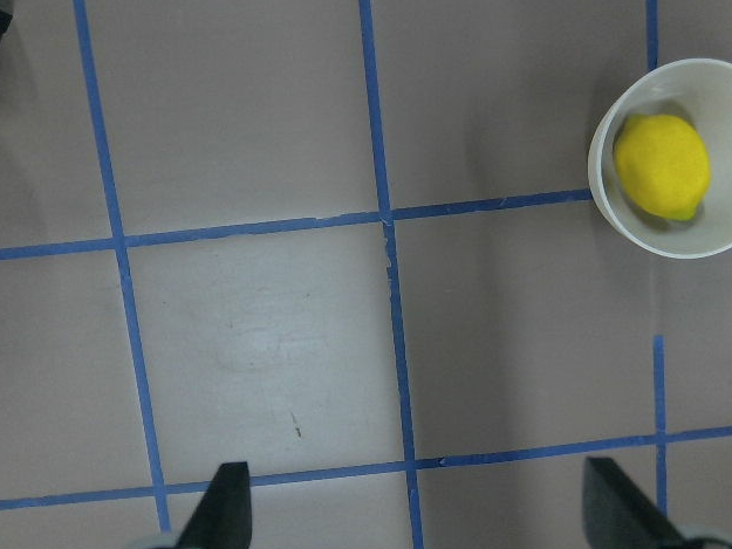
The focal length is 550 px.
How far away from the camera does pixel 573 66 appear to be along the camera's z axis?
462 millimetres

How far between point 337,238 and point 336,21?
0.182 m

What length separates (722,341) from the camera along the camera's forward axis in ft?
1.683

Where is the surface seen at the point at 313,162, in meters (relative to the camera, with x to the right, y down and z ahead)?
(-0.046, -0.098, 0.481)

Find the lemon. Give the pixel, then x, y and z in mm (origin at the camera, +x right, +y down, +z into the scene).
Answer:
(661, 167), at (245, -89, 449)

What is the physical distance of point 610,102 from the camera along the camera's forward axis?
470 millimetres

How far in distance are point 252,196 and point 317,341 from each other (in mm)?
146

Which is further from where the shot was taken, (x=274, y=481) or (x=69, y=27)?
(x=274, y=481)

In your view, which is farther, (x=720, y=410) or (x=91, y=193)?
(x=720, y=410)

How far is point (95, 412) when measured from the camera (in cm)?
52.8

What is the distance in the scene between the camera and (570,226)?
49.2cm

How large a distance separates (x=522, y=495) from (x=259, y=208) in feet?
1.252

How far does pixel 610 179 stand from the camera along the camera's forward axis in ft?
1.578

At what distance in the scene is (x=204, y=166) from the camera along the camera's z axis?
0.482 metres

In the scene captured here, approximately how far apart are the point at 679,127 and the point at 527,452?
1.071ft

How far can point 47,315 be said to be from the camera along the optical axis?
51.0 cm

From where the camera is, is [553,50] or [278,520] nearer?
[553,50]

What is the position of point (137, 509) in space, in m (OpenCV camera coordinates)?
(-0.226, 0.234, 0.547)

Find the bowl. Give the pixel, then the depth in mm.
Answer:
(608, 208), 440 mm
